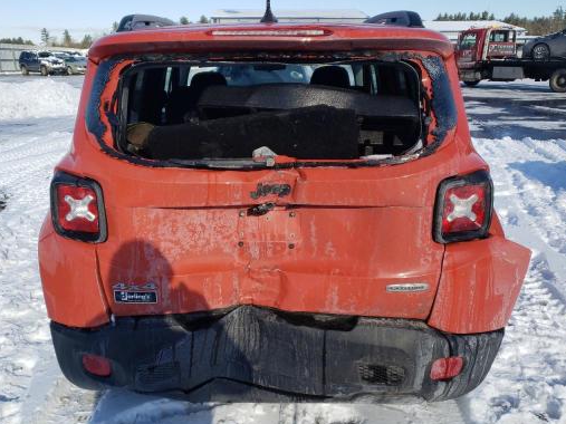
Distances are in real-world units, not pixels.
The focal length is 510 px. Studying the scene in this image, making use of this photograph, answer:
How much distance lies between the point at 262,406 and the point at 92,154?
147 centimetres

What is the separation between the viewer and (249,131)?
2155 mm

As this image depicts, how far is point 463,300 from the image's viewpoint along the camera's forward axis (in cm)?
207

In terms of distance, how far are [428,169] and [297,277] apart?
667 millimetres

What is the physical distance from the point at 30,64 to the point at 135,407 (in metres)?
40.0

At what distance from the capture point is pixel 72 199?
2068 mm

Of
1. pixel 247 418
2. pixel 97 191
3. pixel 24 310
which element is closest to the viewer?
pixel 97 191

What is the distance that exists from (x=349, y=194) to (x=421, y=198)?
28 centimetres

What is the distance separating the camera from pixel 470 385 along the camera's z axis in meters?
2.22

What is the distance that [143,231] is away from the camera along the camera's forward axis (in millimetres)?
2014

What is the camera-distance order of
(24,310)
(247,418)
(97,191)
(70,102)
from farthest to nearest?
(70,102) → (24,310) → (247,418) → (97,191)

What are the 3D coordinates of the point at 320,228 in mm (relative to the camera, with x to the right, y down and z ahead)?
(150, 65, 2037)

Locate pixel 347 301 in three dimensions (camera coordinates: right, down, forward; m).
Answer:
(0.26, 0.37, 2.09)

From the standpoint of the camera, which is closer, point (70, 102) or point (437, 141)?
point (437, 141)

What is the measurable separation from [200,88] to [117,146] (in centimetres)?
121

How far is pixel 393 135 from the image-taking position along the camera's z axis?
2884 millimetres

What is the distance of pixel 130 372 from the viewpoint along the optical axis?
6.89 ft

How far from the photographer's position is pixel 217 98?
2440mm

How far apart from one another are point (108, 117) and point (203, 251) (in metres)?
0.71

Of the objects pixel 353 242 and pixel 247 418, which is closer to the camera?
pixel 353 242

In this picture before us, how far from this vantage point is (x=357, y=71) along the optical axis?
4.29 m

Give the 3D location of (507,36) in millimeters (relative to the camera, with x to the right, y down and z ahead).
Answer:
(10568, -8286, 24733)
